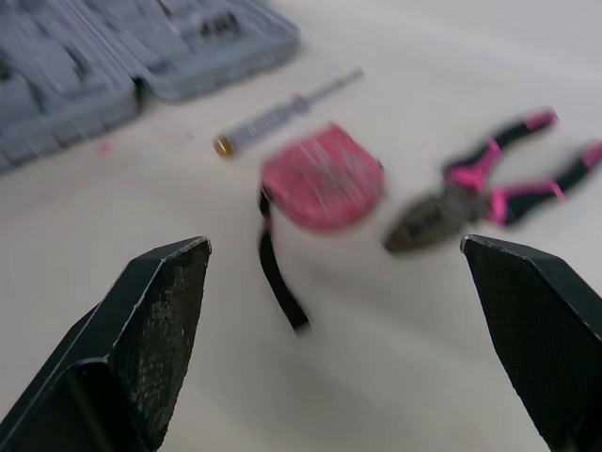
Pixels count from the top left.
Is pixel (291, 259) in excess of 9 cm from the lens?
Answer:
yes
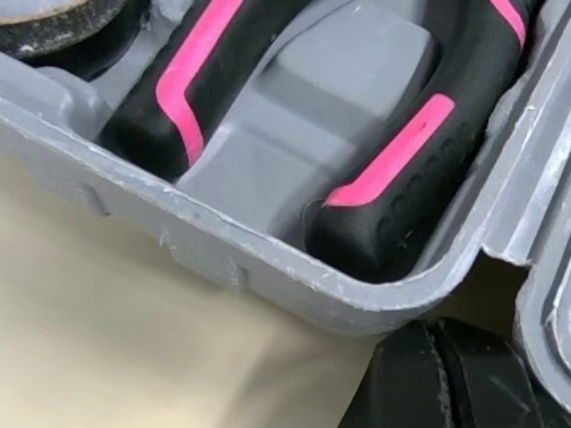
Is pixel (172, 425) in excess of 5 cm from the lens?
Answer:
yes
